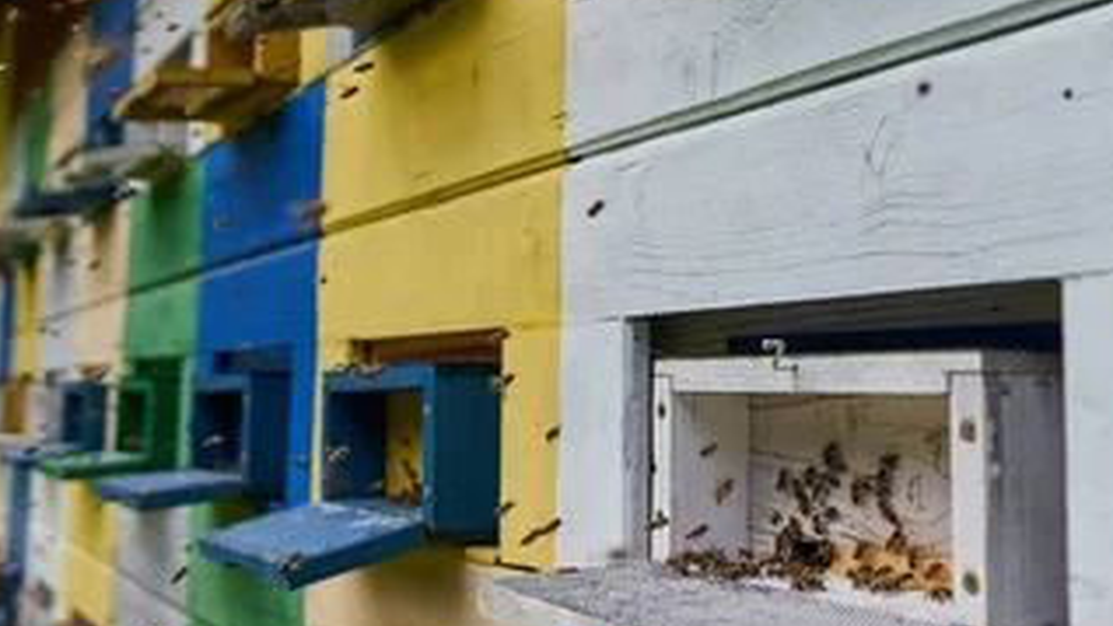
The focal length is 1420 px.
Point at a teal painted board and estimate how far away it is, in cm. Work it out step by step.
Pixel: (316, 540)
Edge pixels: (204, 554), (425, 526)
Size in the image = √((425 - 204)² + (554 - 526)²) = 223 px
Actual size ≈ 16.7 cm
Distance from the camera = focal length · actual size / size in the image = 1420 · 16.7 / 223 = 106.3 cm
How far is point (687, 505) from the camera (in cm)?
86.2
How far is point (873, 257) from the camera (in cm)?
72.4
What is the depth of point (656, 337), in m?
0.918
